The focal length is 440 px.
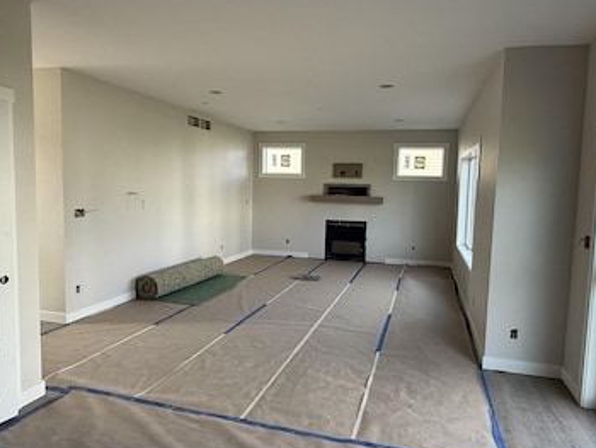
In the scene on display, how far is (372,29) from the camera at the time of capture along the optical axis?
320cm

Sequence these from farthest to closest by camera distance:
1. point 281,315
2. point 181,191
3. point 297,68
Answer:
point 181,191
point 281,315
point 297,68

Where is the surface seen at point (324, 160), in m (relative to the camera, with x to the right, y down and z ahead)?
(0.57, -1.30, 9.01)

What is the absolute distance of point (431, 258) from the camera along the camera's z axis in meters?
8.59

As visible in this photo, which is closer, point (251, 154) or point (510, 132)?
point (510, 132)

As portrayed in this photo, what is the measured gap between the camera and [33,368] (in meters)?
3.15

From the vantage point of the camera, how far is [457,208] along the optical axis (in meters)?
7.87

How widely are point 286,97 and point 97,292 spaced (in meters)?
3.39

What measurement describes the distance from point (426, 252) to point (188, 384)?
6.30 m

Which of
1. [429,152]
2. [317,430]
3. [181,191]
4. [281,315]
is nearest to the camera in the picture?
[317,430]

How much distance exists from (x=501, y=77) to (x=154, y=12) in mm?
2768

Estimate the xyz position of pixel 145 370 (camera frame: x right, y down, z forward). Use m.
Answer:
(-1.24, 1.21, 3.61)

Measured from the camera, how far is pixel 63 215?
4.70m

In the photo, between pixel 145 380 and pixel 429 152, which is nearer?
pixel 145 380

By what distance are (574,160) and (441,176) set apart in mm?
5035

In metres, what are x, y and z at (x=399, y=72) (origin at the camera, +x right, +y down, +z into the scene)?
(1.03, -1.53, 4.37)

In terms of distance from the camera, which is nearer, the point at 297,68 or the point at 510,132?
the point at 510,132

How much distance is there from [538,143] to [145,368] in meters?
3.72

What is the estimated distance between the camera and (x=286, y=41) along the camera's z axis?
3519 mm

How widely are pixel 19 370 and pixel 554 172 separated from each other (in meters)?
4.24

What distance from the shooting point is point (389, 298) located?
603 centimetres

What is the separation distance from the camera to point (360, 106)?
20.8ft

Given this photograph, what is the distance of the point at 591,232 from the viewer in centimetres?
311
